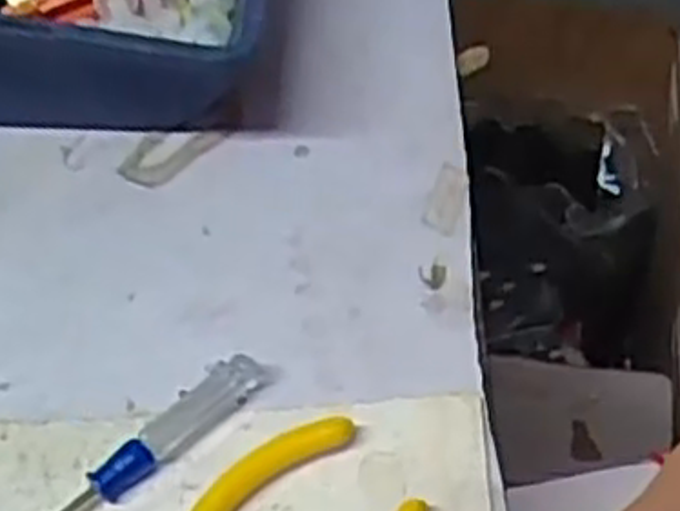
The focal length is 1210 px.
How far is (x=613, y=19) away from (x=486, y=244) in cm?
19.3

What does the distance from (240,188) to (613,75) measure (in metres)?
0.633

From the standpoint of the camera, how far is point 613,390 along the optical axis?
29.83 inches

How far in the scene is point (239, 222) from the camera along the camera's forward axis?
1.256 ft

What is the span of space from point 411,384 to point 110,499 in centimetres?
8.7

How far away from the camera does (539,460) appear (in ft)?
2.694

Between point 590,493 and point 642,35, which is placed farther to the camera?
point 642,35

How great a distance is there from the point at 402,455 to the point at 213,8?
169 mm

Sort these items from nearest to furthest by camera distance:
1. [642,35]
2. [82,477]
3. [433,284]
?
[82,477] → [433,284] → [642,35]

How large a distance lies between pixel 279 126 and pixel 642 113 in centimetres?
66.9

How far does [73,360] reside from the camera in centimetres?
35.3

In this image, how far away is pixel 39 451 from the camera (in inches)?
13.21

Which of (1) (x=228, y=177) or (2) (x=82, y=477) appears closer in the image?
(2) (x=82, y=477)

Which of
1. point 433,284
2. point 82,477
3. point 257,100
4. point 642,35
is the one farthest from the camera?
point 642,35

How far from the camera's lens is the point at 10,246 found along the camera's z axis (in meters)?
0.380

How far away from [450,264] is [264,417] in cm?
7.5

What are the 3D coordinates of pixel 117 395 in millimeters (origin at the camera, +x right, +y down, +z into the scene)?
(-61, 39, 344)

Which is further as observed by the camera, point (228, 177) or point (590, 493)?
point (590, 493)

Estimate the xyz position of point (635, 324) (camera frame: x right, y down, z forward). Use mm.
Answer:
(263, 60, 1060)

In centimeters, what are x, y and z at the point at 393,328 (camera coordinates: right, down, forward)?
(1.6, 2.1, 35.6)

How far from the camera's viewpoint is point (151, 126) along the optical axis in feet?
1.334

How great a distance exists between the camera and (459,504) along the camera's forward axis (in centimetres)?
31.5

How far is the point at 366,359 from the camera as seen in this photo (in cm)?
34.9
